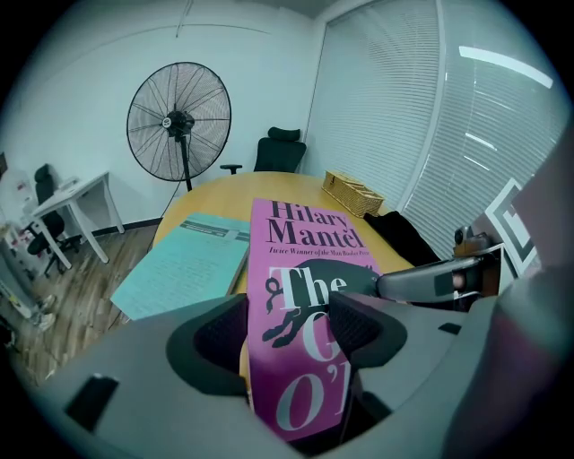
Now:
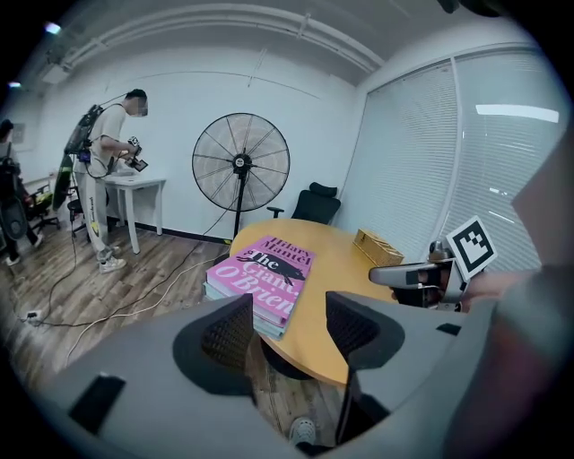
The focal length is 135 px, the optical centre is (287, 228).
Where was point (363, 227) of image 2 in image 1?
[331, 168]
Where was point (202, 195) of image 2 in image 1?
[147, 174]
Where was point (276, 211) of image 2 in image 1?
[233, 168]
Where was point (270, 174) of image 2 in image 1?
[209, 125]
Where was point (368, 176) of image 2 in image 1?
[333, 111]
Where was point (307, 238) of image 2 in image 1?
[262, 192]
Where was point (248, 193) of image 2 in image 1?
[192, 154]
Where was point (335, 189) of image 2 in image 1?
[298, 132]
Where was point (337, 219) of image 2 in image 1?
[304, 164]
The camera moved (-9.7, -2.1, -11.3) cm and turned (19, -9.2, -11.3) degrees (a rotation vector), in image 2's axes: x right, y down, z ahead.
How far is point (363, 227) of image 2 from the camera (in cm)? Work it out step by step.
In image 1: (331, 168)
Lens distortion: too large to triangulate
Estimated depth ≈ 111.0 cm
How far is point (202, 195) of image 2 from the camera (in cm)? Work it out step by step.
In image 1: (147, 174)
Lens distortion: too large to triangulate
Estimated depth ≈ 140.0 cm
